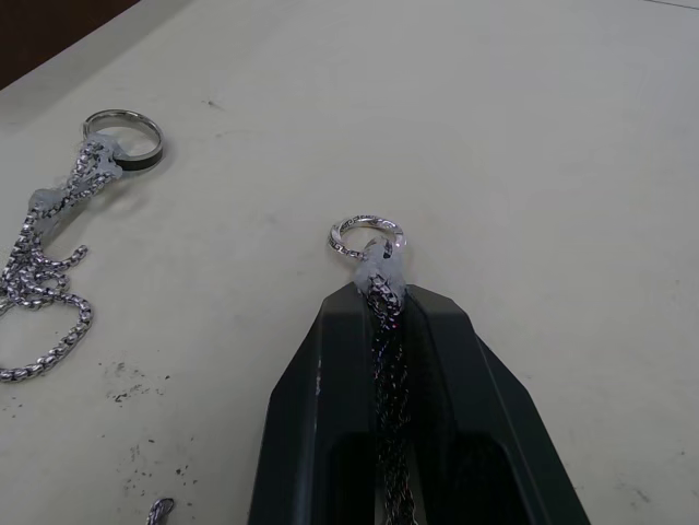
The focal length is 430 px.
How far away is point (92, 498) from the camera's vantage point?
3.03 inches

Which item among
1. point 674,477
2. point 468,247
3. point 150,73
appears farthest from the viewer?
point 150,73

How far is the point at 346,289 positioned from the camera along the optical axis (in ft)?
0.317

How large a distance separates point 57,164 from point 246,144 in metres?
0.055

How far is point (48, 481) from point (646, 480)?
11.5 centimetres

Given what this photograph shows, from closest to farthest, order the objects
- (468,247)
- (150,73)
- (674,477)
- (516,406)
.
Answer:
(516,406), (674,477), (468,247), (150,73)

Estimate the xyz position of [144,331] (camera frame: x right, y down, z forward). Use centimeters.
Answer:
(-4.6, 1.6, 9.7)

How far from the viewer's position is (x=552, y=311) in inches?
4.14

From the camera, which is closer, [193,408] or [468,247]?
[193,408]

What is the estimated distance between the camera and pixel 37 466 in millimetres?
80

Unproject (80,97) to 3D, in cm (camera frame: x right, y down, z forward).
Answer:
(-9.1, -5.5, 14.3)

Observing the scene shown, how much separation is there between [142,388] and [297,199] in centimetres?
6.2

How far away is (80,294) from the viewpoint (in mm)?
101

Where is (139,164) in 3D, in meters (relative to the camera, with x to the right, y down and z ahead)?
(-0.061, -0.028, 0.123)

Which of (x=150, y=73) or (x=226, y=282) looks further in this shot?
(x=150, y=73)

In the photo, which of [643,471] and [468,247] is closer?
[643,471]

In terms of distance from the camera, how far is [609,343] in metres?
0.101

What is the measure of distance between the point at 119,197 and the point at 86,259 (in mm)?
21

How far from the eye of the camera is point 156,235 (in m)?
0.112

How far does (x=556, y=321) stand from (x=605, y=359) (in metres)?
0.013

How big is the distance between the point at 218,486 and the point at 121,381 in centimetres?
3.1

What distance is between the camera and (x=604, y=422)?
9.0 centimetres

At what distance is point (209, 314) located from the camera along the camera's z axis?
0.328 feet
